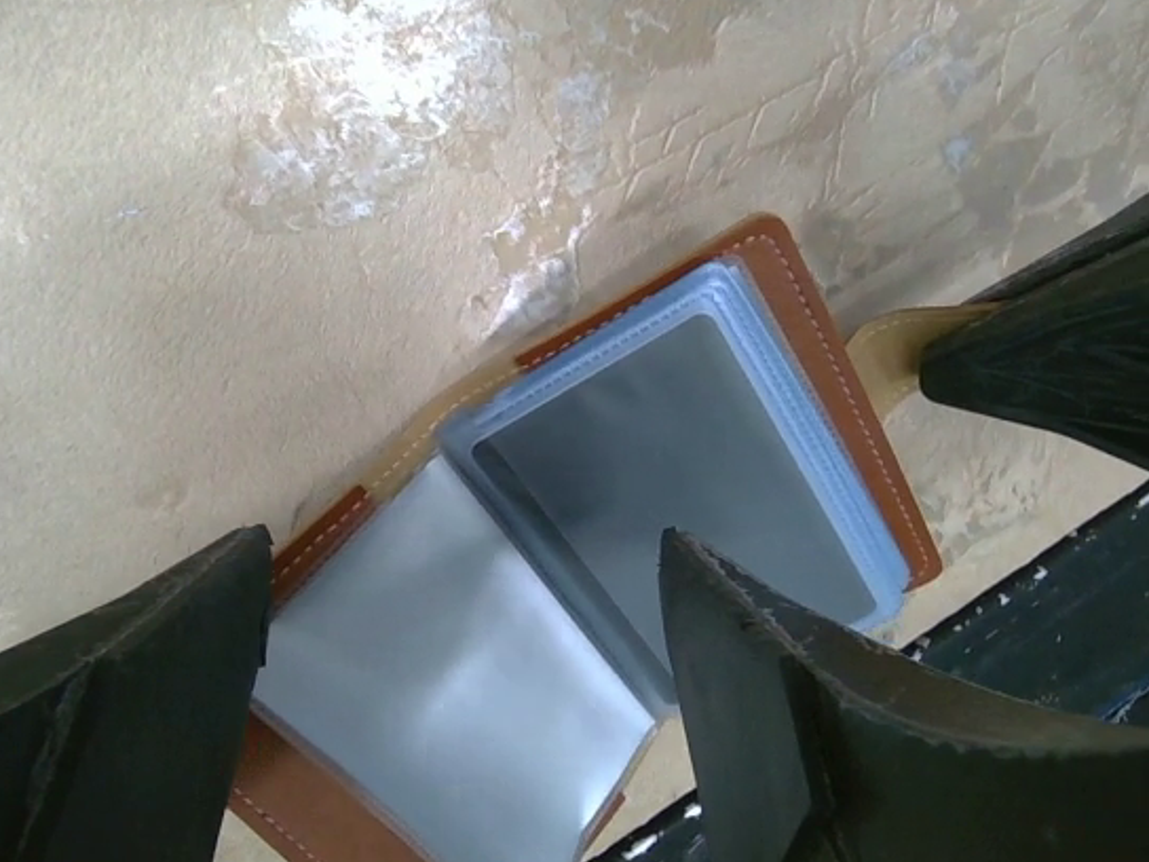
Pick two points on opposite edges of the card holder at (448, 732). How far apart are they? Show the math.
Physical size ≈ 14.5 cm
Edges: (275, 844), (843, 348)
Size in pixels = √((843 - 275)² + (844 - 348)²) = 754 px
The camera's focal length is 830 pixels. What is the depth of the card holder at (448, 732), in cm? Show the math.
Distance = focal length × physical size / size in pixels = 830 × 14.5 / 754 = 16.0 cm
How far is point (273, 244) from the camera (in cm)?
15.6
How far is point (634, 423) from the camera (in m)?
0.162
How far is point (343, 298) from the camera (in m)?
0.162
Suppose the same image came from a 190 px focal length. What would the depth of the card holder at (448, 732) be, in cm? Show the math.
Distance = focal length × physical size / size in pixels = 190 × 14.5 / 754 = 3.7 cm
